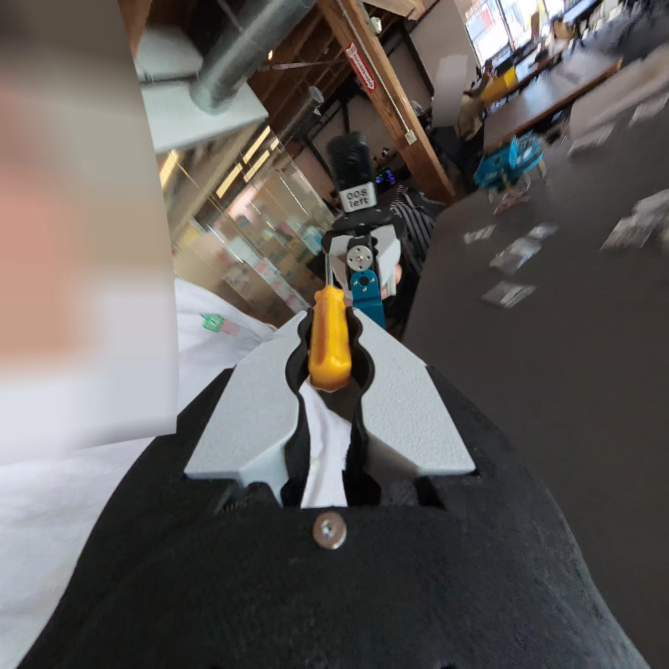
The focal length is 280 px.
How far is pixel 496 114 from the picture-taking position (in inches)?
107.80

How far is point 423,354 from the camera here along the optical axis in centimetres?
41.3

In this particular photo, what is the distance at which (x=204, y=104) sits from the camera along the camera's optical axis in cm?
289.5

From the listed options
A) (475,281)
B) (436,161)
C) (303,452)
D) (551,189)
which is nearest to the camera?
(303,452)

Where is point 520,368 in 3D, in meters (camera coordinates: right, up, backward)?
(0.197, -0.036, -0.298)

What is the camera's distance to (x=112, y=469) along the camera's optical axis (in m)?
0.211

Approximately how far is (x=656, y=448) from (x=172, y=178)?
431.7 centimetres

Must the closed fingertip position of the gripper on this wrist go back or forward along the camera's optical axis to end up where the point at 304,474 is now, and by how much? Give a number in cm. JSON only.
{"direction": "forward", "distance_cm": 12.1}

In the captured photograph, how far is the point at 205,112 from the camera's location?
9.700 feet

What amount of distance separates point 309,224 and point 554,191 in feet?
11.948

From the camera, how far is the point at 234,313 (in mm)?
432

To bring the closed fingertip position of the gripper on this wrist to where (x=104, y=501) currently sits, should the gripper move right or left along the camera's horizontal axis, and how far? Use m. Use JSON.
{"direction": "left", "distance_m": 0.159}

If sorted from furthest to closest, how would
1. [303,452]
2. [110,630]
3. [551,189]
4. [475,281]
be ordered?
[551,189] > [475,281] > [303,452] > [110,630]

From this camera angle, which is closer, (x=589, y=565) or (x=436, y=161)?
(x=589, y=565)

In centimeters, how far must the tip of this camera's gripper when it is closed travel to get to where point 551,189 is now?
59.8

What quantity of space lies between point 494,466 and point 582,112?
75.65 inches

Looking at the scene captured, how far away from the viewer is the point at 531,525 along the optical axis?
0.054 metres

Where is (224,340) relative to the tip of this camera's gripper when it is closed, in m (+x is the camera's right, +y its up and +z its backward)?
(-0.140, -0.021, -0.209)

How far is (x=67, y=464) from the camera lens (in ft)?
0.654

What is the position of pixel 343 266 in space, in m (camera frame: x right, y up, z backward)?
(0.008, 0.062, -0.255)

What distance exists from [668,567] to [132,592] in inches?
10.22

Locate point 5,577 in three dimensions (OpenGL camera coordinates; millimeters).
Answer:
(-181, -134, -155)

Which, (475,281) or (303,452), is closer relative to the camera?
(303,452)

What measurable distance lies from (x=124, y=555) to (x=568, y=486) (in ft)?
0.888

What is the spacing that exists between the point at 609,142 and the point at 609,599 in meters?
0.688

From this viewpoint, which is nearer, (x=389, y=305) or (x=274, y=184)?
(x=389, y=305)

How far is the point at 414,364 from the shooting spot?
0.315 feet
